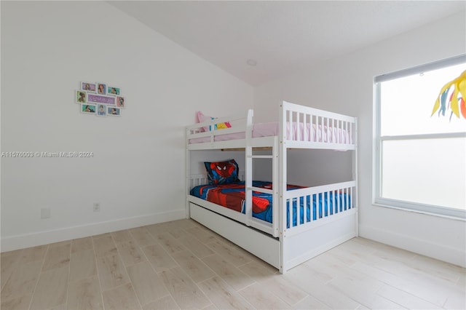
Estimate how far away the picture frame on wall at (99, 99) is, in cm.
254.3
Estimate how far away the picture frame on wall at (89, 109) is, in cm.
247.7
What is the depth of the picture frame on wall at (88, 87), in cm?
246.9
